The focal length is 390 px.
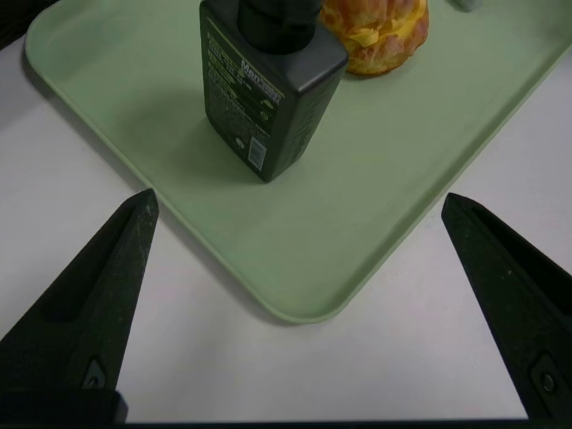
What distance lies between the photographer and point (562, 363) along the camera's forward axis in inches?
2.97

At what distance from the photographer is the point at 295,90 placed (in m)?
0.15

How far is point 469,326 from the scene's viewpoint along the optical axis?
0.807ft

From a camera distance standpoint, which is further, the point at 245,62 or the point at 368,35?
the point at 368,35

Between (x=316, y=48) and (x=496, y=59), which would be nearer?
(x=316, y=48)

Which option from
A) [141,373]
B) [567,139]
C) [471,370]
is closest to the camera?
[141,373]

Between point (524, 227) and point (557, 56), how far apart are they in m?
0.15

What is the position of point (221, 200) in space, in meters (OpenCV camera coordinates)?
(-0.041, -0.009, 0.242)

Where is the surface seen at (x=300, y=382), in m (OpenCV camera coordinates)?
(0.008, 0.097, 0.220)

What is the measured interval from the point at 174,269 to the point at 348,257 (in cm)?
10.8

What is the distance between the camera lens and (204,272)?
0.753ft

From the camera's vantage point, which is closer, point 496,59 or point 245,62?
point 245,62

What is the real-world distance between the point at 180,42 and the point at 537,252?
258mm

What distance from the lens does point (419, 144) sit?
0.28 meters

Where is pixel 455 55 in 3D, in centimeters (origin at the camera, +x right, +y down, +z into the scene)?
(13.2, -12.4, 30.4)

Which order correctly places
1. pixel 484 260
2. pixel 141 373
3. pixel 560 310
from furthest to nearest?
1. pixel 141 373
2. pixel 484 260
3. pixel 560 310

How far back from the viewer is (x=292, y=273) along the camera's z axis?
9.29 inches

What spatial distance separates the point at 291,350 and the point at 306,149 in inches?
5.09

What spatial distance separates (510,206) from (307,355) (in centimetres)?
17.7

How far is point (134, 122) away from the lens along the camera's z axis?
247 millimetres

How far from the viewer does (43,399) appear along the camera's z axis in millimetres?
56

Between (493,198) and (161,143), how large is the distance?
0.759 feet

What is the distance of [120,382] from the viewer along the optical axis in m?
0.21
